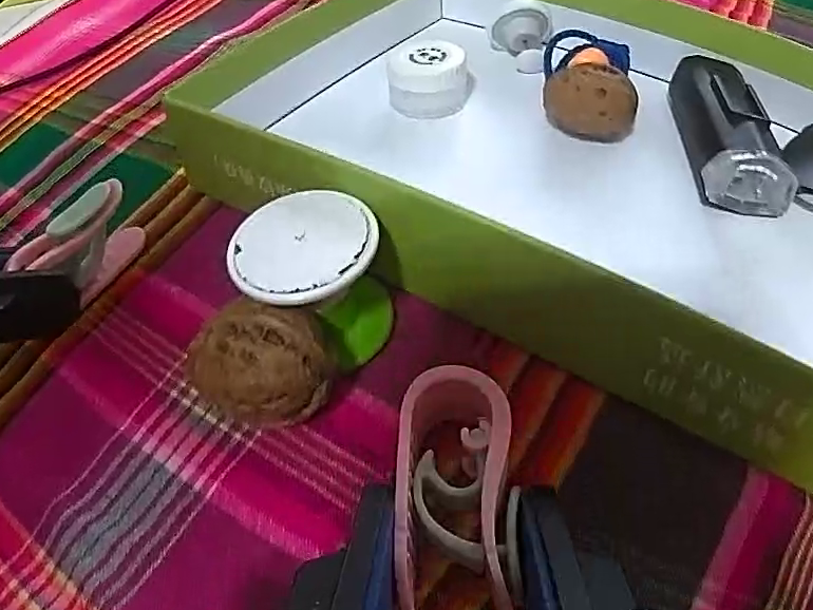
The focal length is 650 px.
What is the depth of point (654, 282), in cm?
16.6
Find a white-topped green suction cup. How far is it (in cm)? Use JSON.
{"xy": [307, 258], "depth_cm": 13.4}
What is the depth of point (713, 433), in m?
0.13
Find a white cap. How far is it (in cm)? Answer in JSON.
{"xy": [427, 80], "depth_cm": 20.2}
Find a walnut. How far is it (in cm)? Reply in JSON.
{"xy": [590, 100], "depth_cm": 18.7}
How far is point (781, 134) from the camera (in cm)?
20.6
